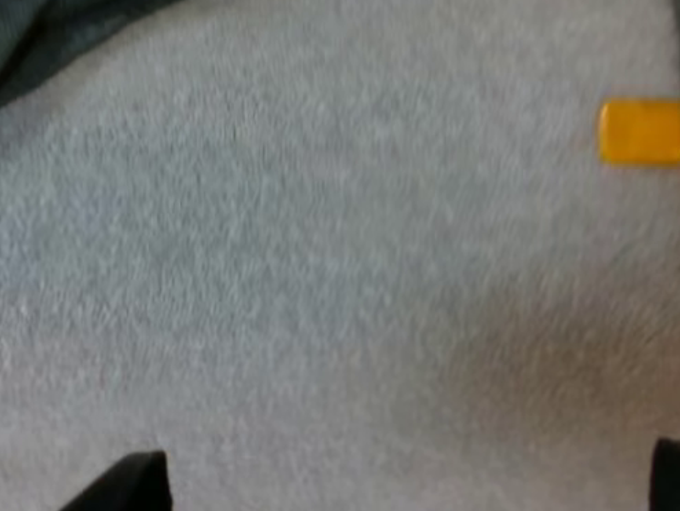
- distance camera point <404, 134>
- 13.2 inches.
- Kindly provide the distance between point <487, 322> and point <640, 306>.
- 2.3 inches.
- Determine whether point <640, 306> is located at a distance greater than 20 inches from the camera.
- Nope.
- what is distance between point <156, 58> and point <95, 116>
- 1.3 inches.
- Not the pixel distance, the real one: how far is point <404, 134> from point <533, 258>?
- 2.8 inches.
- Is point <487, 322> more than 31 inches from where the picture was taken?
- Nope.
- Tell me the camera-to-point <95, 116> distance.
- 13.4 inches.
